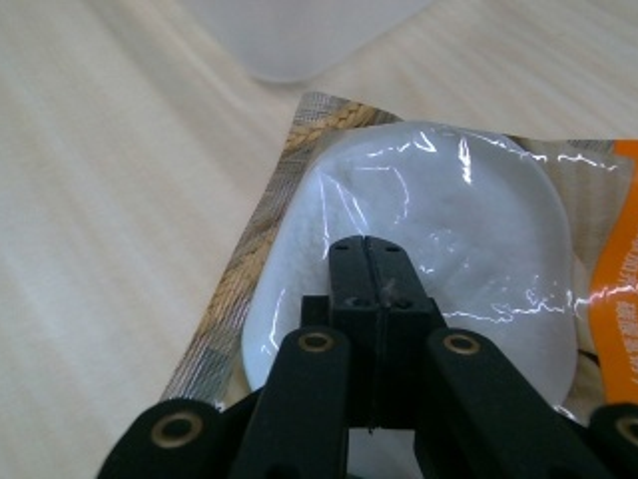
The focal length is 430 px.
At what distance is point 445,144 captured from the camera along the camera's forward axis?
4.82 inches

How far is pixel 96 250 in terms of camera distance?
14.1 cm

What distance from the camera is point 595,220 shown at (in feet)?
0.43

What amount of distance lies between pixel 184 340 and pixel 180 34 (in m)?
0.12

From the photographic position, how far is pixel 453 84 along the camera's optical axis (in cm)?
16.6

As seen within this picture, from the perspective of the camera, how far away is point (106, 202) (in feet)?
0.48

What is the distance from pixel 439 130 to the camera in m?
0.12

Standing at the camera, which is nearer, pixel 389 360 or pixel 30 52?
pixel 389 360

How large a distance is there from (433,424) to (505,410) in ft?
0.05

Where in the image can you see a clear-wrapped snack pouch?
[453, 214]

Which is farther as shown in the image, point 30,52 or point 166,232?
point 30,52

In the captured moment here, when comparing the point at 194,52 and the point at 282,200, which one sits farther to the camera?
the point at 194,52

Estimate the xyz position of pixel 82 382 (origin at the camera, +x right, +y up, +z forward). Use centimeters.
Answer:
(-6.9, -4.2, 12.7)

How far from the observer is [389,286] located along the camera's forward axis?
84 millimetres

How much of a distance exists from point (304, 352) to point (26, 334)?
0.11 meters

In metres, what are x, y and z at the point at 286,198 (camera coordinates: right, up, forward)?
(-0.011, 0.013, 0.140)

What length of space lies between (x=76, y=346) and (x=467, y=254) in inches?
4.68

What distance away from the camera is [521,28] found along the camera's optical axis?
17.6cm
